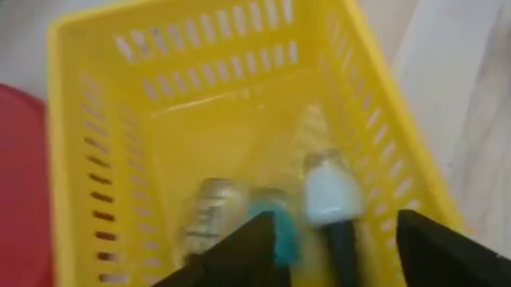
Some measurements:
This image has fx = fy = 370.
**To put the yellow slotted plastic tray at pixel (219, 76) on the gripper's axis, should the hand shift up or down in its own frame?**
Up.

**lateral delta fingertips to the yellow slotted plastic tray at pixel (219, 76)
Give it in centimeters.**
Left by 5.2 centimeters.

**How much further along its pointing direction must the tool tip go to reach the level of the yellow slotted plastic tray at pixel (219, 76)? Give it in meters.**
0.084 meters.

